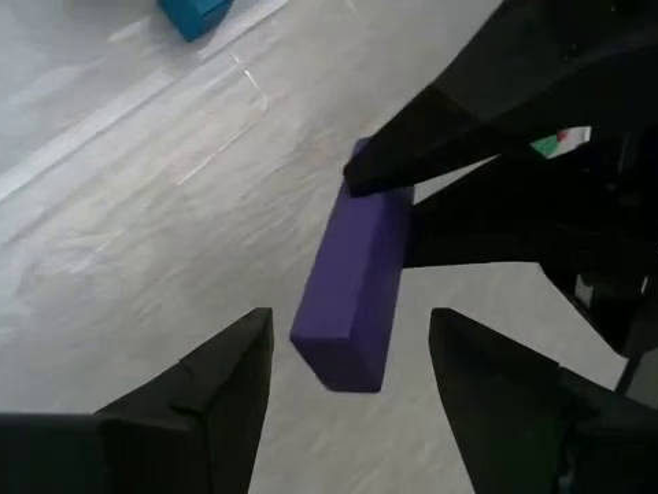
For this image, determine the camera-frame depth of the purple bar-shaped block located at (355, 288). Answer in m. 0.098 metres.
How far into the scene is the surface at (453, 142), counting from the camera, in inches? Maybe 4.3 inches.
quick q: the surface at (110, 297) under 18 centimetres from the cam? no
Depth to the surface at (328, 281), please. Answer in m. Its depth is about 0.101 metres.
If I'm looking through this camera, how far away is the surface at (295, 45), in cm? Approximately 30.9 centimetres.
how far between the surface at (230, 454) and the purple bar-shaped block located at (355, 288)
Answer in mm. My estimate is 43 millimetres.
